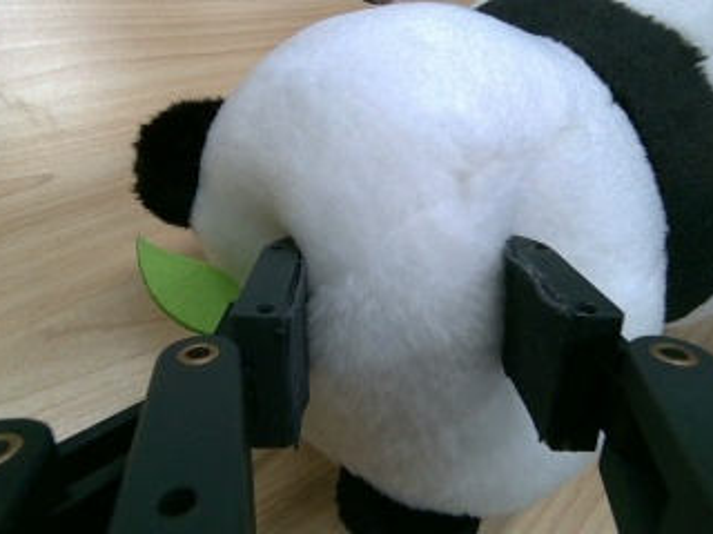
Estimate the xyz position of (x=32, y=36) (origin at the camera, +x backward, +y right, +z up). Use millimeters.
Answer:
(-205, -139, 99)

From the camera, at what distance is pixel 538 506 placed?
168 millimetres

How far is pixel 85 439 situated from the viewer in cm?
6.6

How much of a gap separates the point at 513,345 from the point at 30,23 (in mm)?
242

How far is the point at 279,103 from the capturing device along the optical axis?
0.093 meters

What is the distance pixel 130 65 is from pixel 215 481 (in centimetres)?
21.9

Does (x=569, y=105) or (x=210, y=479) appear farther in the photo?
(x=569, y=105)

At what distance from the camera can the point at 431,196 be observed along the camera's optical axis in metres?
0.087

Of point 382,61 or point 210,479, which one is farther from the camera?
point 382,61

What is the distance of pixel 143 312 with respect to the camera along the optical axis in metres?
0.157

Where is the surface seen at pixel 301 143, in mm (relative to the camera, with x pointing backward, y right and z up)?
(-91, -10, 23)

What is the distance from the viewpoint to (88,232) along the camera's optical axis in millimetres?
165

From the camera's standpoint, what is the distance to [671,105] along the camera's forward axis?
11.8cm

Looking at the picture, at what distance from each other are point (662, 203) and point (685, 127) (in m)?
0.019

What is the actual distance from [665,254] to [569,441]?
73 mm

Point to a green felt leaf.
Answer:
[181, 288]

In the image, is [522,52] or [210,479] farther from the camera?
[522,52]

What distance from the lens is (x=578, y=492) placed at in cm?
17.7

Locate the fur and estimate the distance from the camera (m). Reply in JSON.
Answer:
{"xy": [440, 167], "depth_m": 0.087}
